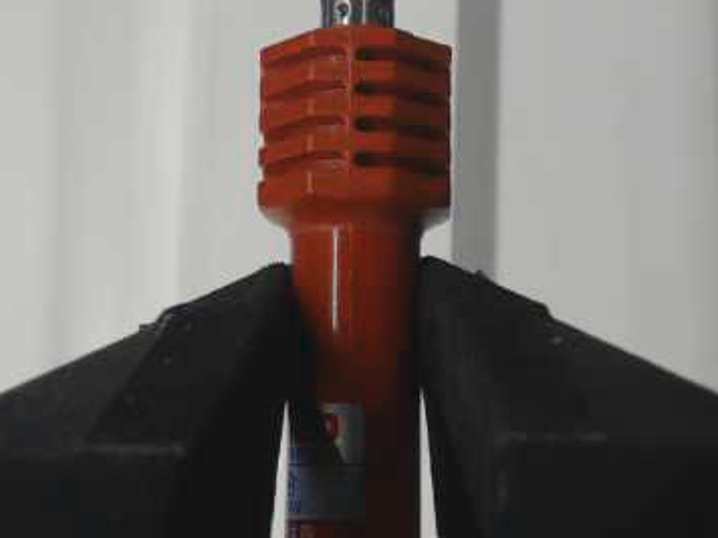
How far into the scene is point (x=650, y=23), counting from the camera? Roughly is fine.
32 cm.
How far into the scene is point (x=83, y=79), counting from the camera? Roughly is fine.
31 cm.
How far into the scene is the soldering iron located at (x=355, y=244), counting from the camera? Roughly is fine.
15 cm.
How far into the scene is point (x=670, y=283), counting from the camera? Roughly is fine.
31 cm.
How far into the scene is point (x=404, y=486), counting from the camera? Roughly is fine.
15 cm.
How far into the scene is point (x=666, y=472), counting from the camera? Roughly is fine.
8 cm.
